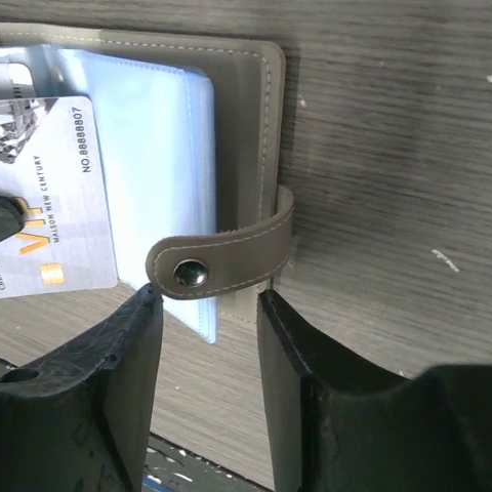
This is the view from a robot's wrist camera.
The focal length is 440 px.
How far ahead of the fingertips, along the approach axis, is the whitish credit card at (5,151) in inches?
1.5 inches
can u tell if the whitish credit card at (5,151) is left or right of gripper
left
How far must the arm move sideways so the gripper is aligned with the card holder at (235,258) in inches?
0.3 inches to the right
